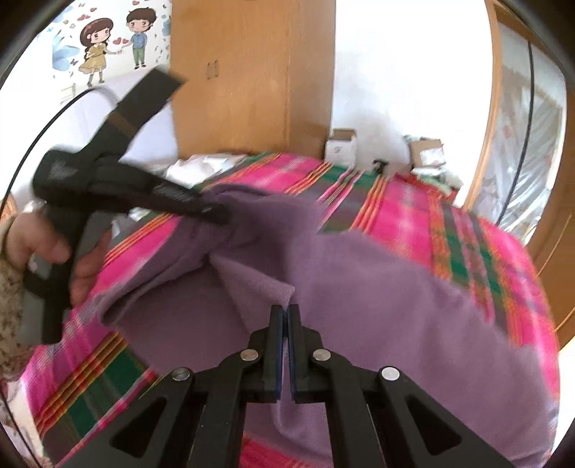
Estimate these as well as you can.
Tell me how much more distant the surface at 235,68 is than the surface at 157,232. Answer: About 416 mm further away.
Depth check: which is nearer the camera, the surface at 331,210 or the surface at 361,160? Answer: The surface at 331,210 is nearer.
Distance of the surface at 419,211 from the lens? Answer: That's 352 mm.
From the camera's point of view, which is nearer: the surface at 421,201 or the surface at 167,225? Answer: That would be the surface at 167,225.
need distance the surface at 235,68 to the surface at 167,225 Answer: It's about 866 mm.
